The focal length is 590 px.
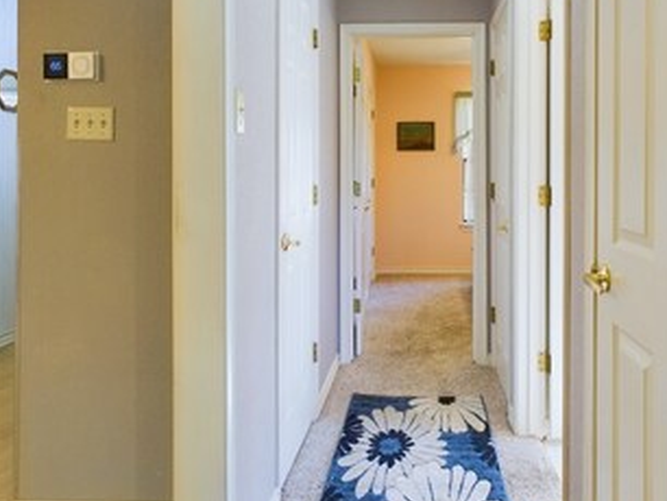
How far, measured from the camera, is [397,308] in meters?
5.07

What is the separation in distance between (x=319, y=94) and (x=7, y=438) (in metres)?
2.04

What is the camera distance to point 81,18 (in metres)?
1.97

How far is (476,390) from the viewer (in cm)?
318

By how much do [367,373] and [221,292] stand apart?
211 centimetres

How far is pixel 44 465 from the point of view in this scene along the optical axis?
2.25 m

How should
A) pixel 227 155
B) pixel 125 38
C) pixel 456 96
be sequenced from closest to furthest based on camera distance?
pixel 227 155, pixel 125 38, pixel 456 96

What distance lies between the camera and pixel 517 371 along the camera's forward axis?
2.72 meters

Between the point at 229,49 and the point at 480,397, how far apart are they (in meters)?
2.26

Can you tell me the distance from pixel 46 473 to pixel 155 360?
20.9 inches

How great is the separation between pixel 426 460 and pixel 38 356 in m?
1.46

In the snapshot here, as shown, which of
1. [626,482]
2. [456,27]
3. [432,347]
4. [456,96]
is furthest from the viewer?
[456,96]

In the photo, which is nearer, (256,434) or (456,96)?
(256,434)

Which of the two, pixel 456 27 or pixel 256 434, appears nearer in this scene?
pixel 256 434

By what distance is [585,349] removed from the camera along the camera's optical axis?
152 centimetres

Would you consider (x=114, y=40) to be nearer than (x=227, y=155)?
No

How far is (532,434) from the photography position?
8.76 ft

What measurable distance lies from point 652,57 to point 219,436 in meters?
1.34

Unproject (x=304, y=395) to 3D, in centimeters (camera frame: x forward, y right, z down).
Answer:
(274, -11, 60)

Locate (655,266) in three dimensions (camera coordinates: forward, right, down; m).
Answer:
(1.06, 0.60, 0.03)

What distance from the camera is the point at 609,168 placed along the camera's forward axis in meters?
1.27

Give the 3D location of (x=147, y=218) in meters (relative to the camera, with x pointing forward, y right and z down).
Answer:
(2.05, -0.60, -0.12)

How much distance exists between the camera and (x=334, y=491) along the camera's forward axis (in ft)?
7.61
